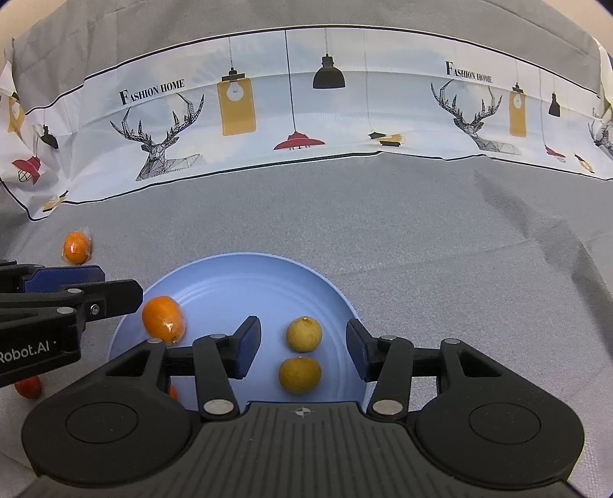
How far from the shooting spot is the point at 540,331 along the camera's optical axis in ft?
0.643

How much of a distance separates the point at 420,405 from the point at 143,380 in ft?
0.592

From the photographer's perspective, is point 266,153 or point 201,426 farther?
point 266,153

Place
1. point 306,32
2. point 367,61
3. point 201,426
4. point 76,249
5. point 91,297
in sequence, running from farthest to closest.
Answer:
point 367,61
point 306,32
point 76,249
point 91,297
point 201,426

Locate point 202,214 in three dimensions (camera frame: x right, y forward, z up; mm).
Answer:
(-124, 329, 51)

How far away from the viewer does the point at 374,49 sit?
1.330ft

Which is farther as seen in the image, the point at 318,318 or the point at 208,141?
the point at 208,141

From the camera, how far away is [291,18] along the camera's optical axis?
367 mm

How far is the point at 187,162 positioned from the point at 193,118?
10.4 cm

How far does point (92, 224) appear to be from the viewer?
1.072ft

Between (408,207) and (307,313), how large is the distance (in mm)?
185

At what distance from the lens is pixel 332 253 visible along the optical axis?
10.94 inches

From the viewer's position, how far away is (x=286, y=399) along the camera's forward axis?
0.181m

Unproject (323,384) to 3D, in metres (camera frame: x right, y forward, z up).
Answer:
(0.013, 0.185, -0.089)

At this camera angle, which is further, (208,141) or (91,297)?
(208,141)

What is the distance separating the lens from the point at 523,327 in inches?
7.98

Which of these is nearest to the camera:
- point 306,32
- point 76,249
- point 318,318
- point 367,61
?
point 318,318

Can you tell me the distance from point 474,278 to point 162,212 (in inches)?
14.70

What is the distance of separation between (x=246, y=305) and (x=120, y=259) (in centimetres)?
17.9

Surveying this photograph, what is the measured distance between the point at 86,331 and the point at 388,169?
41.6 cm

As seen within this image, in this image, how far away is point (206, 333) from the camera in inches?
8.56

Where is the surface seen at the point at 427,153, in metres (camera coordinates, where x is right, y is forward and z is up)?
(0.197, 0.407, 0.165)

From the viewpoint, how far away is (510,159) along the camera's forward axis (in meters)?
0.423
